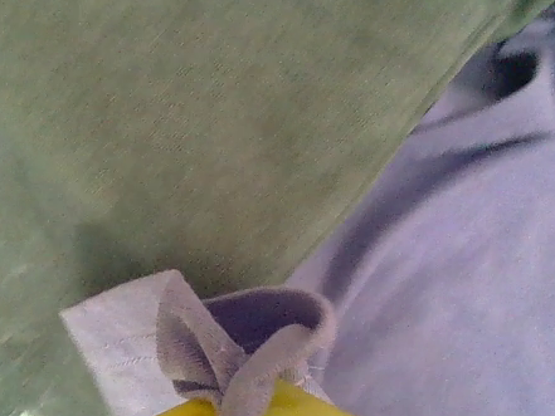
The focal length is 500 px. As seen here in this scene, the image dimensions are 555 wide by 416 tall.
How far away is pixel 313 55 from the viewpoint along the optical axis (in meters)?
0.126

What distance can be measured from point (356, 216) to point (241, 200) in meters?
0.070

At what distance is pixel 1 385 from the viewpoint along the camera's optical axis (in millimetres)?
159

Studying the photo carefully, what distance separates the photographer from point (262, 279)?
0.427 ft

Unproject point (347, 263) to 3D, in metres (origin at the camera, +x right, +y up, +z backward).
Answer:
(0.026, -0.021, -0.186)

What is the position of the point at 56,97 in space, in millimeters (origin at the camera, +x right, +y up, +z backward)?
(-52, 26, -112)

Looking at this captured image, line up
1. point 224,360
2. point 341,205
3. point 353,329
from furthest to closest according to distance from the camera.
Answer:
point 353,329, point 341,205, point 224,360

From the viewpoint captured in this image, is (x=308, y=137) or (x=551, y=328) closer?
(x=308, y=137)

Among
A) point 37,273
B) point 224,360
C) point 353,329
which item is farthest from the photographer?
point 353,329

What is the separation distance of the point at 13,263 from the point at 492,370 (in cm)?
18.8

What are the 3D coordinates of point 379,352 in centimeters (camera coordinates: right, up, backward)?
(3.9, -5.6, -19.3)

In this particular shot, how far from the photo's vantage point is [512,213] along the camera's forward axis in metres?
0.201

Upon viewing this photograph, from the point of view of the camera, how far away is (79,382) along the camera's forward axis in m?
0.166

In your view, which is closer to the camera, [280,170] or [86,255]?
[280,170]

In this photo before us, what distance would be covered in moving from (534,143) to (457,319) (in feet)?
0.242

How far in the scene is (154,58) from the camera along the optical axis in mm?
118

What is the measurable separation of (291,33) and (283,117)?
21 mm

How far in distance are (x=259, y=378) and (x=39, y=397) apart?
11.8cm

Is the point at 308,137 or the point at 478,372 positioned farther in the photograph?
the point at 478,372

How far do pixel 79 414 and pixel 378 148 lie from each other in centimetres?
13.5

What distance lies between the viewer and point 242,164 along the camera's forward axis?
12.6 cm

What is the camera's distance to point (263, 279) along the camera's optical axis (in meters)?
0.130

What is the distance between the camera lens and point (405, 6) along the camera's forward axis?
12.4 cm
